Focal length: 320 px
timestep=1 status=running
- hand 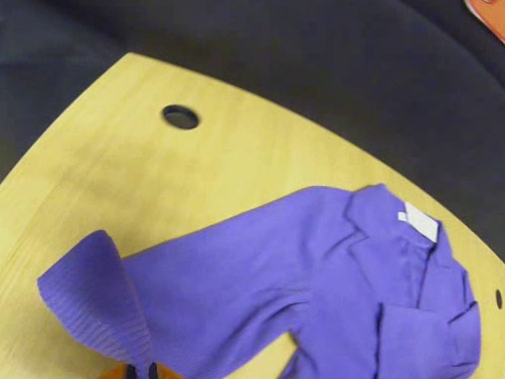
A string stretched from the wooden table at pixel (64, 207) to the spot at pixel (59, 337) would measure 14.8 cm.
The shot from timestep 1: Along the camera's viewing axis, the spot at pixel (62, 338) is 19.9 cm out.
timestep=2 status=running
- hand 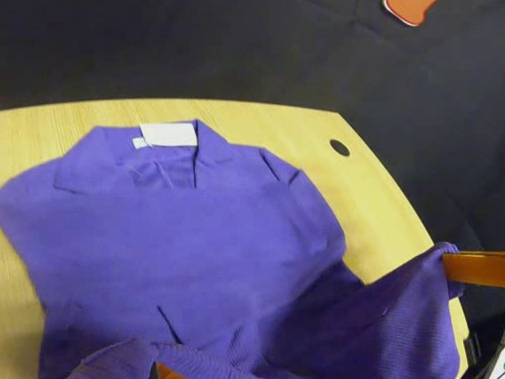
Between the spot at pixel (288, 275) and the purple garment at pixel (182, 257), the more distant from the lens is the spot at pixel (288, 275).
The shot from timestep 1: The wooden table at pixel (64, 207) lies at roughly 27.7 cm from the camera.
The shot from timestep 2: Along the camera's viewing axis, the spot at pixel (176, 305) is 31.3 cm out.
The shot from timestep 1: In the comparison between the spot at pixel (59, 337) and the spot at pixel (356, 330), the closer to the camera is the spot at pixel (59, 337).
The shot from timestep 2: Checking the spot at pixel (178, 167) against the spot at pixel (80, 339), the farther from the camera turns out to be the spot at pixel (178, 167).
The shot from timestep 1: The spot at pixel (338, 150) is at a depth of 53.7 cm.
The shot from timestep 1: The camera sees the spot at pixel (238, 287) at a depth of 31.0 cm.
